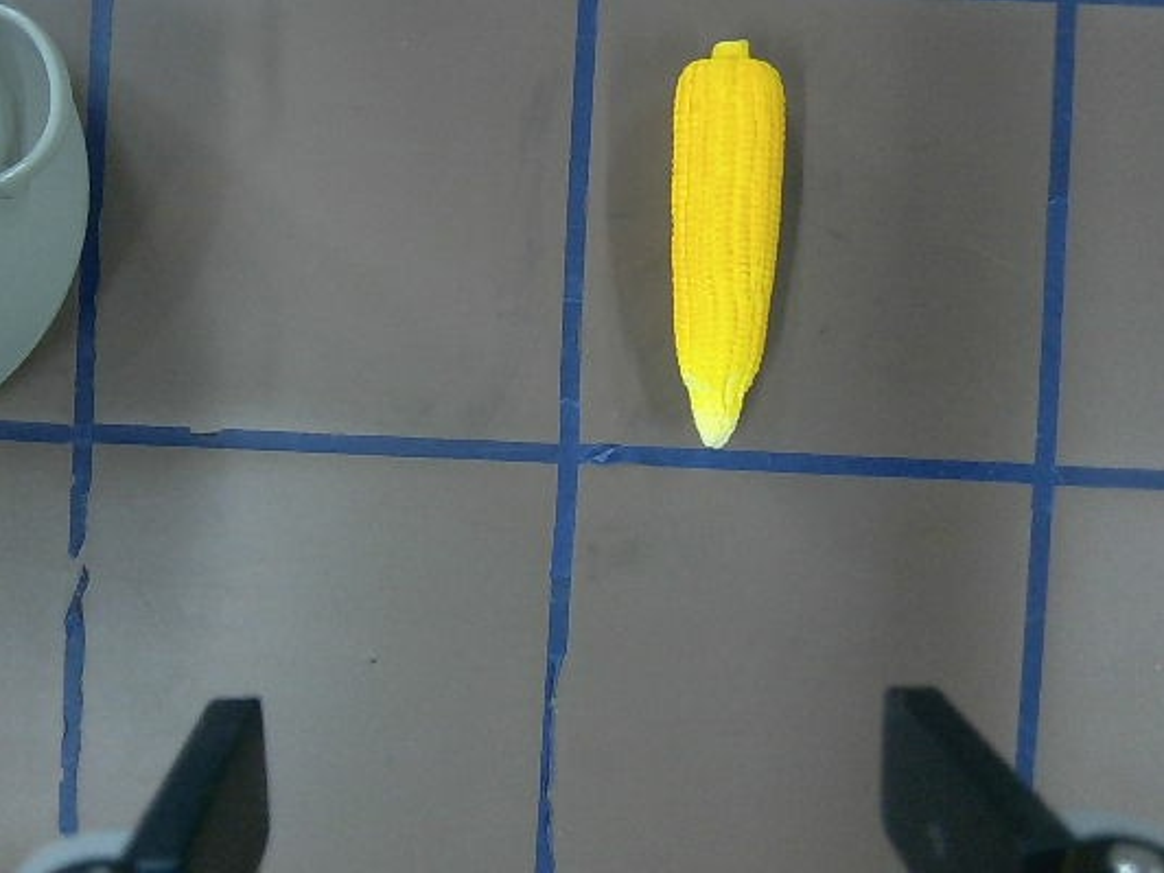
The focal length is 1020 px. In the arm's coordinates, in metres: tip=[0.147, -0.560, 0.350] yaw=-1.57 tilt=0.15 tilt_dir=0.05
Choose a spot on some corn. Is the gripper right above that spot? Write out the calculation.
Corn: pixel (729, 108)
Spot straight below the gripper: (529, 496)
Offset right in the picture ≈ 0.093 m
Offset up in the picture ≈ 0.180 m
Picture right, in the arm's axes = (cos(yaw), sin(yaw)) = (cos(-1.57), sin(-1.57)) = (0.001, -1.000)
Picture up, in the arm's axes = (-sin(yaw), cos(yaw)) = (1.000, 0.001)
Move = offset right · picture right + offset up · picture up = 0.093 · (0.001, -1.000) + 0.180 · (1.000, 0.001) = (0.180, -0.093) m
Target = tip + move = (0.147, -0.560) + (0.180, -0.093) = (0.327, -0.653) m
Distance to move = √(0.180² + (-0.093)²) = 0.203 m
Lined up (within 0.02 m)? 0.203 ≥ 0.02, so no
